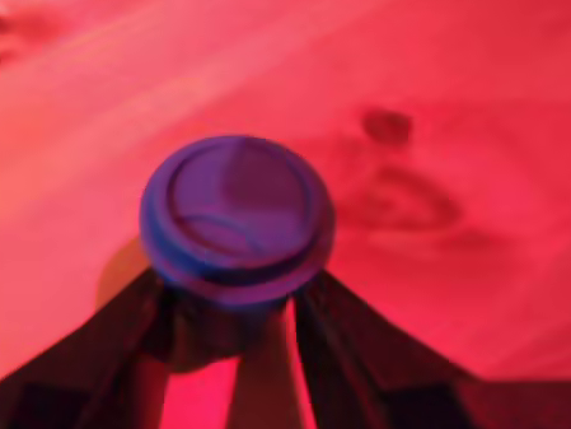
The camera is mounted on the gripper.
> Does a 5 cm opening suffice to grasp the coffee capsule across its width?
Yes
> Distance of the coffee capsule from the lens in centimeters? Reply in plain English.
Roughly 9.9 cm from the viewpoint.
